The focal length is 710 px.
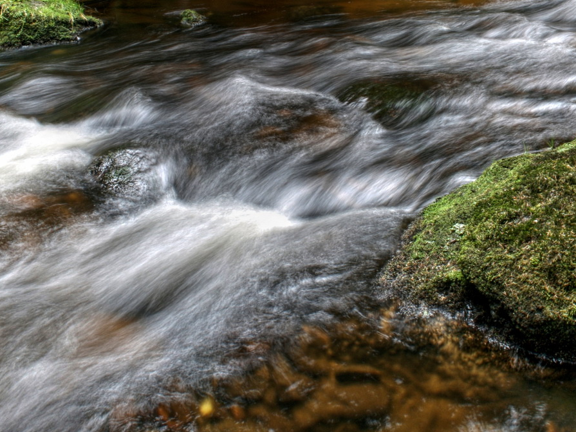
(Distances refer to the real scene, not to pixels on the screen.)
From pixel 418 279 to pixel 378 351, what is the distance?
0.52 metres

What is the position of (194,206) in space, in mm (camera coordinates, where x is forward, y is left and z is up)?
(5722, 680, 85)

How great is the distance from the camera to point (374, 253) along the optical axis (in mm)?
4331

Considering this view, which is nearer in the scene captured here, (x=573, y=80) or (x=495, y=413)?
(x=495, y=413)

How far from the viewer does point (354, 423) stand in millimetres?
3163

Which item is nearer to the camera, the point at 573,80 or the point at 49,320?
the point at 49,320

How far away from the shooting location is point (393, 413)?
10.4 feet

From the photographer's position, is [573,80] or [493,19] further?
[493,19]

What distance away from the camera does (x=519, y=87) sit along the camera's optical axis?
6933 millimetres

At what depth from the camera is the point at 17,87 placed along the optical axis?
8.42 metres

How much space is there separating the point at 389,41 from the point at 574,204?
5.95m

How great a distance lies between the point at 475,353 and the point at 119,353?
185 cm

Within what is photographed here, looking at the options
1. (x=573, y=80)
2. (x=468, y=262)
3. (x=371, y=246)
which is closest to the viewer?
(x=468, y=262)

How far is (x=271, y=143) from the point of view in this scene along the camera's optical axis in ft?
20.5

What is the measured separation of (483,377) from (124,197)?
343 cm

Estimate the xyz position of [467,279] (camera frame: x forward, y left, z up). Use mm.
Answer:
(3618, -926, -330)

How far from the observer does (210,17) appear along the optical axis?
10.7 meters

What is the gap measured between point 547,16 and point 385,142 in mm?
4860

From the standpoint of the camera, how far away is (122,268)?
16.1 feet

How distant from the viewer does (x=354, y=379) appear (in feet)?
11.1

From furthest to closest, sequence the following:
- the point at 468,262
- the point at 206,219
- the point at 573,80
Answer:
1. the point at 573,80
2. the point at 206,219
3. the point at 468,262

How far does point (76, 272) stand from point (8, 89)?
422 centimetres

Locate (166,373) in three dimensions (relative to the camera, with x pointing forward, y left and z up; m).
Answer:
(3.67, 0.55, -0.74)
